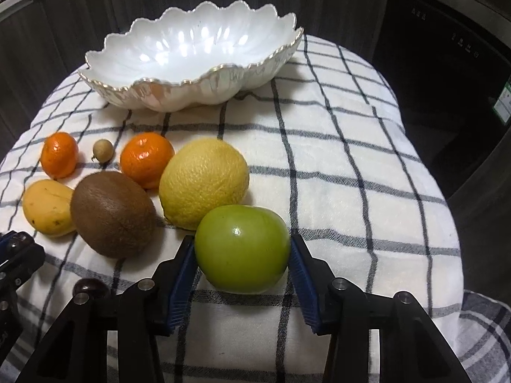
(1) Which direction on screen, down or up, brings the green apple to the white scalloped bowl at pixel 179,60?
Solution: up
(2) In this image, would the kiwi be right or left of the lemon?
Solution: left
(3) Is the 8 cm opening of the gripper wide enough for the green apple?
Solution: Yes
